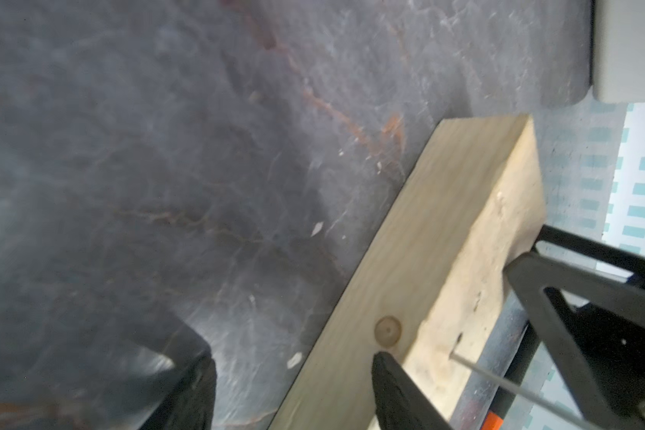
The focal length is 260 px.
Operator: What is the forward (approach-axis) distance from the jaw tips to the wooden block at pixel [427, 287]?
Robot: 0.7 inches
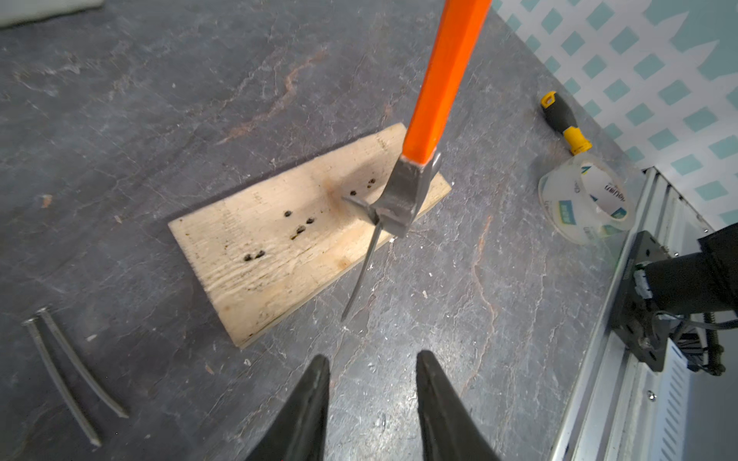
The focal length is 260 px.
Operator: What is the forward (approach-axis) distance from the jaw tips to the nailed board at pixel [255, 290]?
A) 1.6 inches
B) 2.2 inches
Robot: B) 2.2 inches
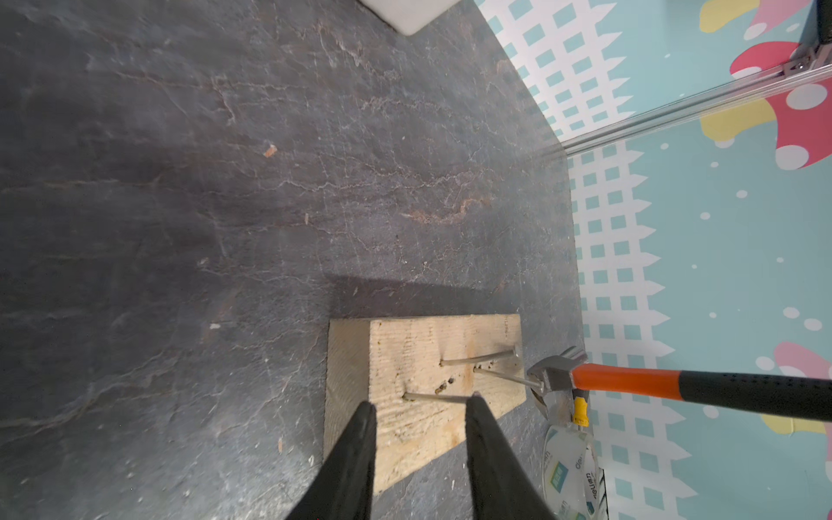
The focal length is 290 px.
Operator: What is the forward (approach-axis) distance from the jaw tips to the wooden block at pixel [385, 354]?
A) 1.5 inches
B) 2.1 inches
Robot: B) 2.1 inches
